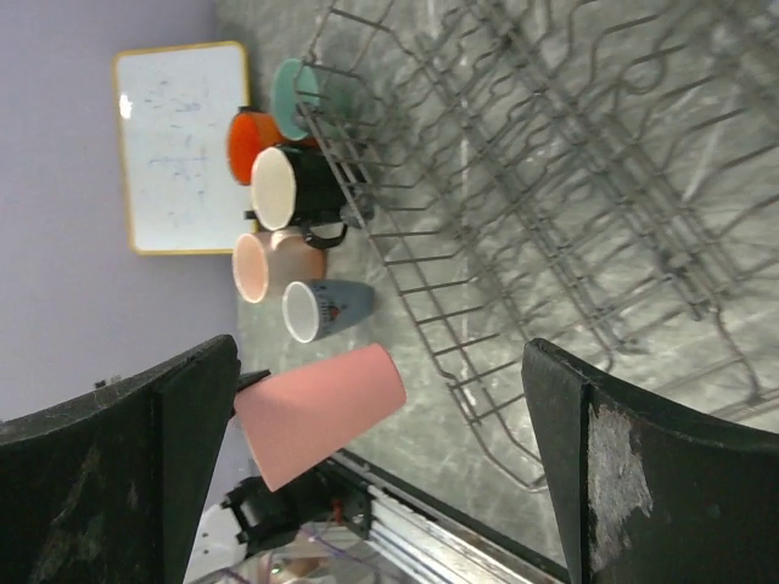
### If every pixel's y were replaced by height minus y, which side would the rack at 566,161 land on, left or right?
Right.

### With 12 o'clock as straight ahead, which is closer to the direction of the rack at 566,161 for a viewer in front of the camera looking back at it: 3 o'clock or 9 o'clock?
9 o'clock.

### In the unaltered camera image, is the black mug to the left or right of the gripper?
Left.

